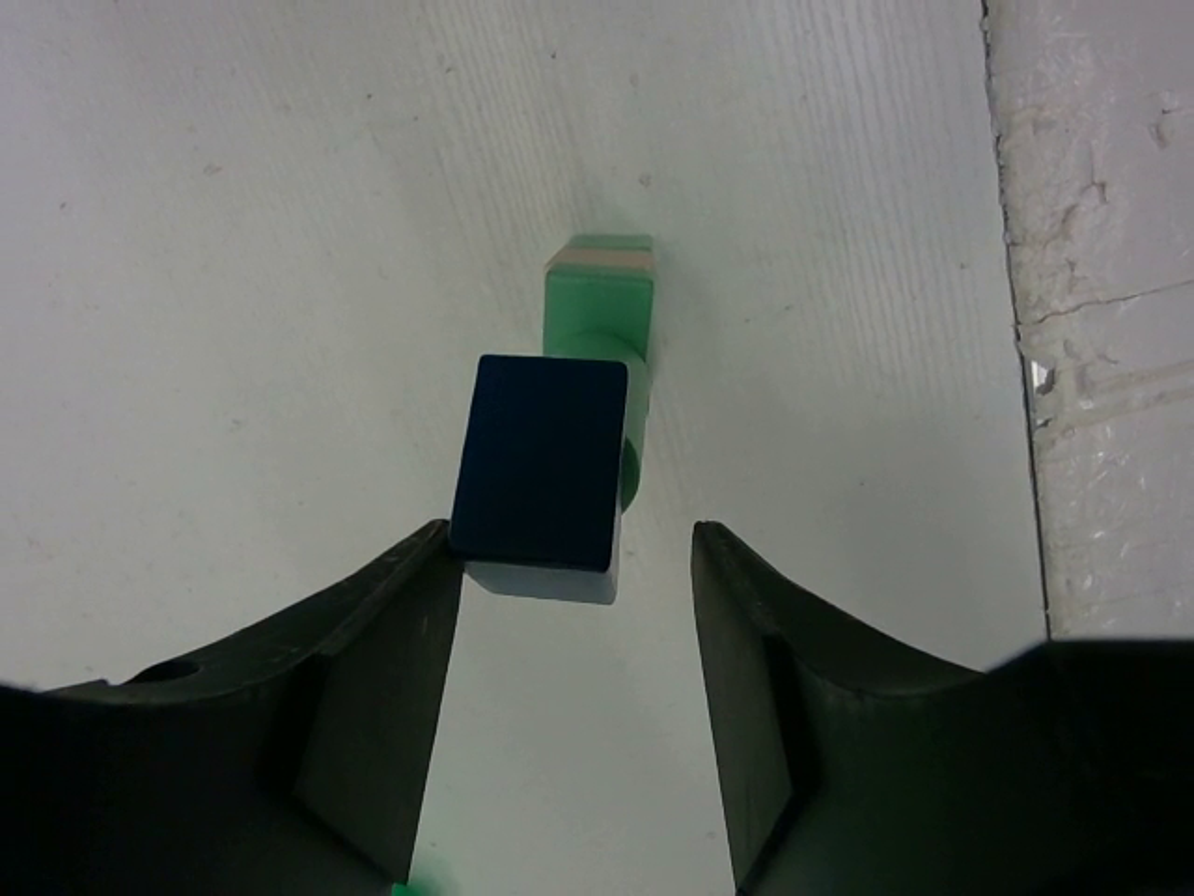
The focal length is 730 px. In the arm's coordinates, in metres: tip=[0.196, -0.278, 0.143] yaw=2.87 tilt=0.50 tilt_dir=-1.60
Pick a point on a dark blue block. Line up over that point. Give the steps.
Dark blue block: pixel (536, 512)
Going straight down, the gripper lands at: (568, 574)
Gap right in the picture: about -0.005 m
Gap up in the picture: about 0.017 m
Picture right, in the arm's axes = (cos(yaw), sin(yaw)) = (cos(2.87), sin(2.87)) = (-0.963, 0.268)
Picture up, in the arm's axes = (-sin(yaw), cos(yaw)) = (-0.268, -0.963)
Move = gap right * picture right + gap up * picture up = -0.005 * (-0.963, 0.268) + 0.017 * (-0.268, -0.963) = (0.000, -0.018) m
Target = tip + move = (0.196, -0.278) + (0.000, -0.018) = (0.196, -0.296) m
Distance to move = sqrt(0.000^2 + (-0.018)^2) = 0.018 m
Lined up before the move (within 0.02 m)? 0.018 < 0.02, so yes
